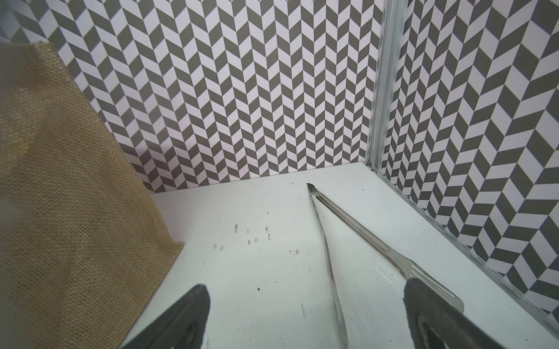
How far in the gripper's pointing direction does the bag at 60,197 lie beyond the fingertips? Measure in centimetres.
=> 7.9
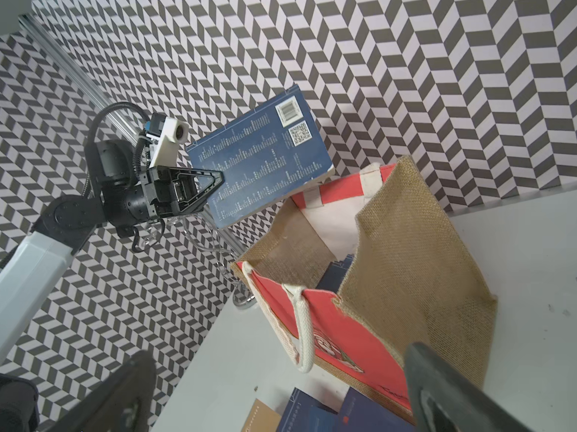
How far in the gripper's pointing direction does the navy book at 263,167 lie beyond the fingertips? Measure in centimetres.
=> 28.6
